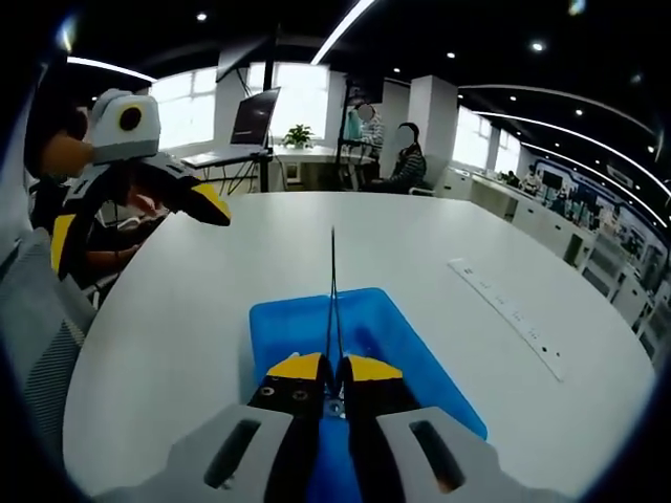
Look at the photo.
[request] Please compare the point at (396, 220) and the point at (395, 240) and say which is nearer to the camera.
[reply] The point at (395, 240), it seems.
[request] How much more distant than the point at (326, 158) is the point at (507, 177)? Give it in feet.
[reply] Looks like 5.5 feet.
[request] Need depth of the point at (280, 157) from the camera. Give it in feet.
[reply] I'd say 6.4 feet.
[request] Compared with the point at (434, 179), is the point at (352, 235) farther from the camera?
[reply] No
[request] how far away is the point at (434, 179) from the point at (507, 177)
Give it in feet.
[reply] About 11.1 feet.
